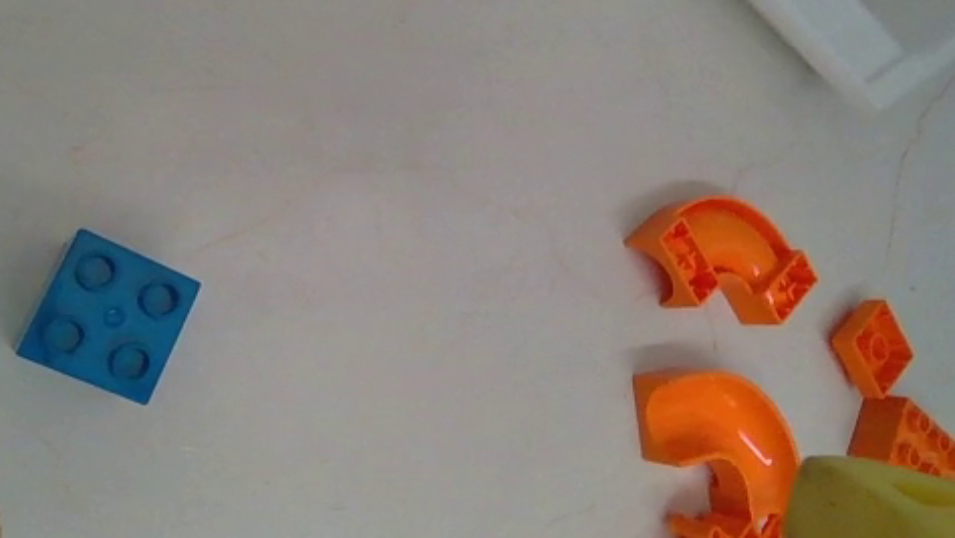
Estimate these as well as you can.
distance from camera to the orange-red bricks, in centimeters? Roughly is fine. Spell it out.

Thirty-one centimetres

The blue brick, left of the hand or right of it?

Left

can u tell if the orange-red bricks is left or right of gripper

Right

